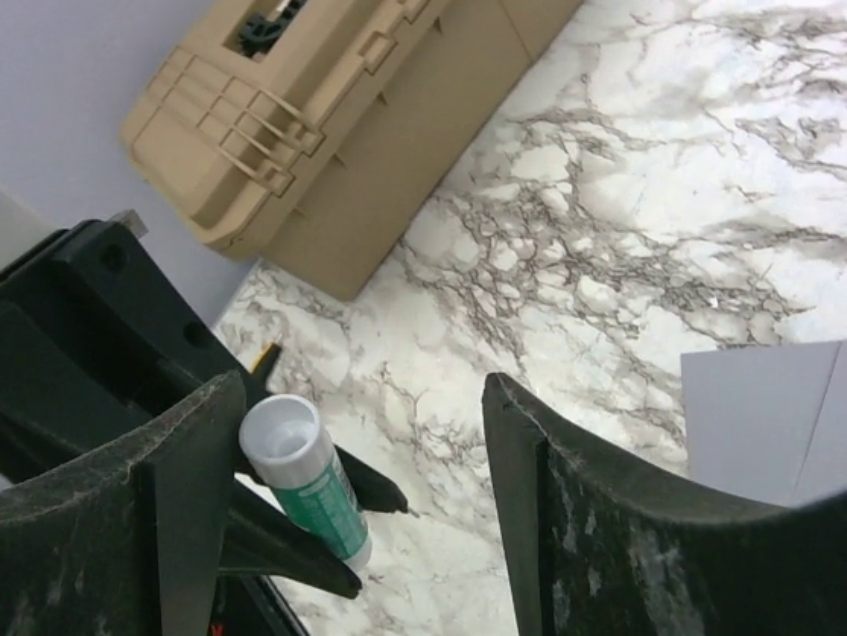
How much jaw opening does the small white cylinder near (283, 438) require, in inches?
I'd put it at 0.7 inches.

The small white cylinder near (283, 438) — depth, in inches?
5.9 inches or so.

